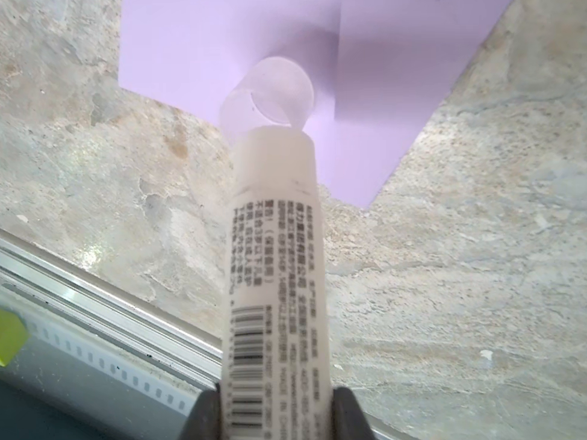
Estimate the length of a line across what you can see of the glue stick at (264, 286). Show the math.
Actual span ≈ 2.2 cm
Opposite edges: (226, 286), (324, 286)
Span in the image = 324 − 226 = 98 px
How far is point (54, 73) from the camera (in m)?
0.177
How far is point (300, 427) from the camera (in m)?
0.077
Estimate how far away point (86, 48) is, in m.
0.164
